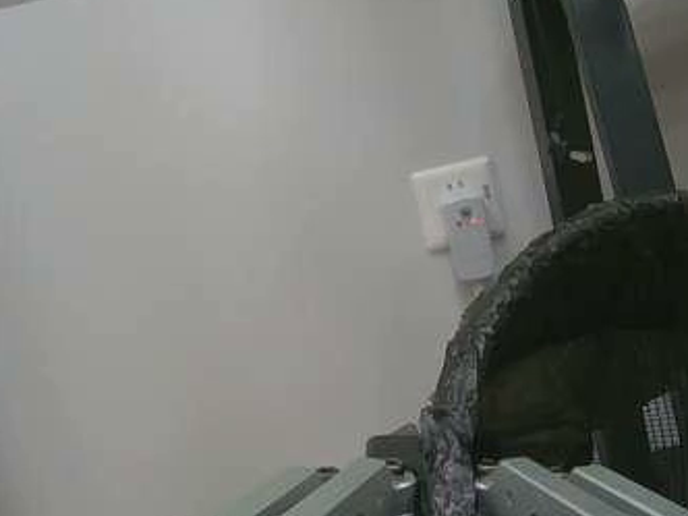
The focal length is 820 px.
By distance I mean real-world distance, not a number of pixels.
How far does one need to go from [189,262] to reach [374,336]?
0.208m

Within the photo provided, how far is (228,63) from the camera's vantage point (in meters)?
0.827

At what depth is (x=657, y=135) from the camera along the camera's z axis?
574mm

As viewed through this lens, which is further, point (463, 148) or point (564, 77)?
point (463, 148)

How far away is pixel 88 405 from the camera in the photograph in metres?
0.870

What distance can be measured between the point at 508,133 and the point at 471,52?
0.092 m

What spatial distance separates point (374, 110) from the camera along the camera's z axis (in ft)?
2.748

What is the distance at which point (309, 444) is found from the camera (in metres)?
0.883

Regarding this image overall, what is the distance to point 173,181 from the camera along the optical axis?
2.760 ft

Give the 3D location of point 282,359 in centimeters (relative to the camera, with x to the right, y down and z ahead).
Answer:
(-6.4, 10.8, 86.9)

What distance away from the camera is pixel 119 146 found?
32.85 inches

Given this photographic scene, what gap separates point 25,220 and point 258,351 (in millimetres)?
269

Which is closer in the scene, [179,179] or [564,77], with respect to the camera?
[564,77]

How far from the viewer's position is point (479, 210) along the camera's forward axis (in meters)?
0.818

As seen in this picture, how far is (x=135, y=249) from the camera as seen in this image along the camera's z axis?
33.44 inches

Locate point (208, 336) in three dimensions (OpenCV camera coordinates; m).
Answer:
(-0.142, 0.083, 0.864)

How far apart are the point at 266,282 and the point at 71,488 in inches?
11.96

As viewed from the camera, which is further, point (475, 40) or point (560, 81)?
point (475, 40)

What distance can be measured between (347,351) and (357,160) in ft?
0.661

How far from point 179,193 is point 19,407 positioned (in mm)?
281

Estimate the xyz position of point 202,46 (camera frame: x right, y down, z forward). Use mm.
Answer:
(-141, -211, 824)
